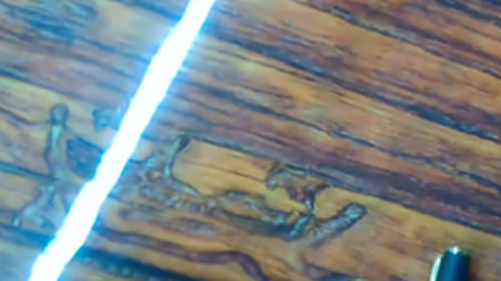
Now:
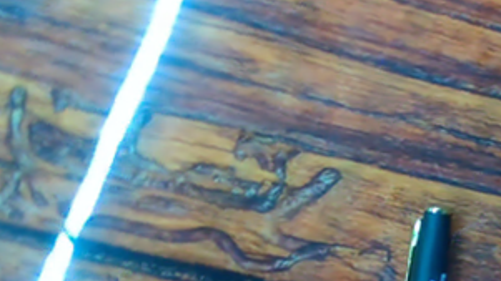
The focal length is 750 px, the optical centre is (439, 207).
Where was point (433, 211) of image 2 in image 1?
[453, 252]
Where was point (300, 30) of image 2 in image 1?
[338, 73]
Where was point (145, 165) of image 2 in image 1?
[178, 187]
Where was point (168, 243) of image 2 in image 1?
[195, 263]
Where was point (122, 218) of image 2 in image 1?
[151, 237]
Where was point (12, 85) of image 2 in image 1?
[54, 102]
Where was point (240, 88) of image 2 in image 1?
[277, 123]
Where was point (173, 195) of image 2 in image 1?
[204, 218]
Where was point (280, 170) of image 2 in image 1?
[309, 202]
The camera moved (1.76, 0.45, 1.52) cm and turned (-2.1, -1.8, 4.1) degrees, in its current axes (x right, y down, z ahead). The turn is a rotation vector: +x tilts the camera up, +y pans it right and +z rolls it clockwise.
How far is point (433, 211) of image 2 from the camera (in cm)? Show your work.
Match in image 1: (453, 252)
Lens distortion: small
Corrected for the turn = (453, 252) rotated by (2.1, 1.8, -4.1) degrees = (479, 223)
Parallax in x = 479 - 433 = 46 px
Pixels from centre = 479 - 439 = 40 px
Depth = (focal length * move right - pixels from centre * move ahead) / parallax = (750 * 1.76 - 40 * 1.52) / 46 = (1320 - 60.8) / 46 = 1259.2 / 46 = 27.4 cm
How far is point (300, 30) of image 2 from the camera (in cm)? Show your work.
Match in image 1: (338, 73)
Lens distortion: small
Corrected for the turn = (338, 73) rotated by (2.1, 1.8, -4.1) degrees = (351, 52)
Parallax in x = 351 - 300 = 51 px
Pixels from centre = 351 - 439 = -88 px
Depth = (focal length * move right - pixels from centre * move ahead) / parallax = (750 * 1.76 - (-88) * 1.52) / 51 = (1320 - (-133.76)) / 51 = 1453.76 / 51 = 28.5 cm
